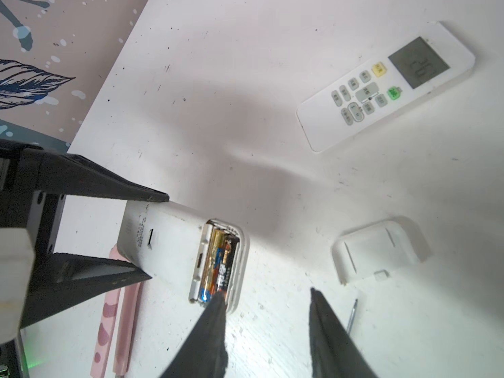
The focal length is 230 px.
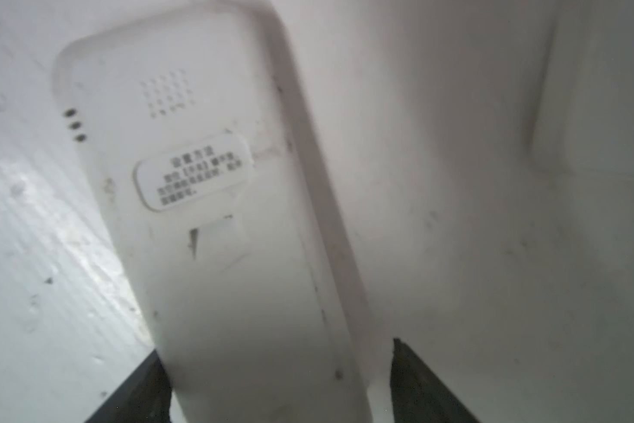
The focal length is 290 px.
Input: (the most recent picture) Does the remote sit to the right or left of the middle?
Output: left
